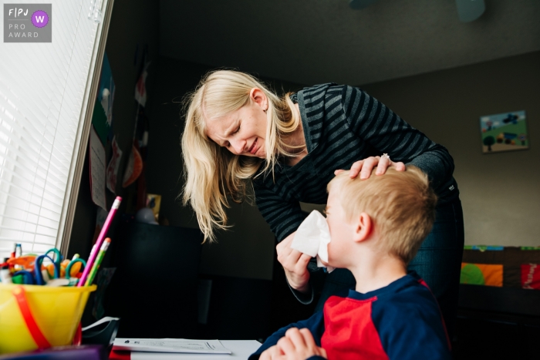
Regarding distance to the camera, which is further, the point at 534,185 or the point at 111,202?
the point at 534,185

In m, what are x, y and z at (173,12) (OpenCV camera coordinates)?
(-0.72, -1.25, 2.92)

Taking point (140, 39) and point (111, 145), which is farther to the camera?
point (140, 39)

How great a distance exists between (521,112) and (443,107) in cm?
61

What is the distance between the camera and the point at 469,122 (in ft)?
11.2

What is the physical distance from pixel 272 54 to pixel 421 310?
314cm

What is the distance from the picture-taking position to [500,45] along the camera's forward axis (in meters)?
3.17

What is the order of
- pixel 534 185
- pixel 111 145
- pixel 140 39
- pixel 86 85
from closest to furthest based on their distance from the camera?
pixel 86 85
pixel 111 145
pixel 140 39
pixel 534 185

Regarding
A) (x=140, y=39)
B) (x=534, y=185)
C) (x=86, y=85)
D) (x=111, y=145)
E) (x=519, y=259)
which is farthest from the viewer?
(x=534, y=185)

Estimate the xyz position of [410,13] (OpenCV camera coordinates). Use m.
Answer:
(1.02, -1.21, 2.84)

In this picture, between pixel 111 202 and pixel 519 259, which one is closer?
pixel 111 202

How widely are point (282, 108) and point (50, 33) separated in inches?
24.6

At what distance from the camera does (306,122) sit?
107 cm

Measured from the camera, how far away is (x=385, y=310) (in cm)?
61

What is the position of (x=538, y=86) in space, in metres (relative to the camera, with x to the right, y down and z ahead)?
(2.18, -0.76, 3.18)

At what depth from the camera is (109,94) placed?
131 cm

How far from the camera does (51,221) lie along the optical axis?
0.96 metres

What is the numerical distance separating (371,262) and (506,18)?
292cm

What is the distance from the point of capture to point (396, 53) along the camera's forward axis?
3.35 metres

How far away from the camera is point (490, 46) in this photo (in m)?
3.20

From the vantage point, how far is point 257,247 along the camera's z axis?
11.4 ft

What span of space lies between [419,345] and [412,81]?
3577mm

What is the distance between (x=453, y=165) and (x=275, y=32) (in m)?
2.42
